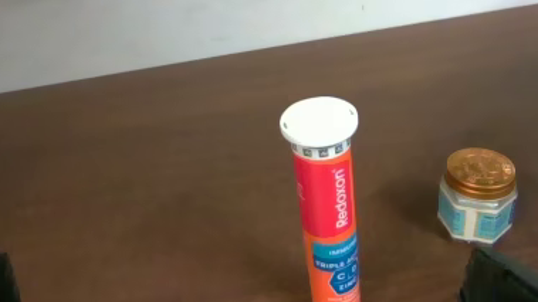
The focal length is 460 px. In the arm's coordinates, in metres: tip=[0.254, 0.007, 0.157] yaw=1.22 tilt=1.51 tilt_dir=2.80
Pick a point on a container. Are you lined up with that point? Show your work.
Container: at (320, 119)
Spot straight below the gripper: below the picture
Error right in the picture ≈ 0.029 m
Error up in the picture ≈ 0.107 m
Picture right, in the arm's axes = (cos(yaw), sin(yaw)) = (cos(1.22), sin(1.22)) = (0.344, 0.939)
Picture up, in the arm's axes = (-sin(yaw), cos(yaw)) = (-0.939, 0.344)
Move = error right × picture right + error up × picture up = 0.029 × (0.344, 0.939) + 0.107 × (-0.939, 0.344) = (-0.090, 0.064) m
New position = tip + move = (0.254, 0.007) + (-0.090, 0.064) = (0.164, 0.071) m
Length of the move = √((-0.090)² + 0.064²) = 0.110 m
Lined up (within 0.02 m)? 0.110 ≥ 0.02, so no
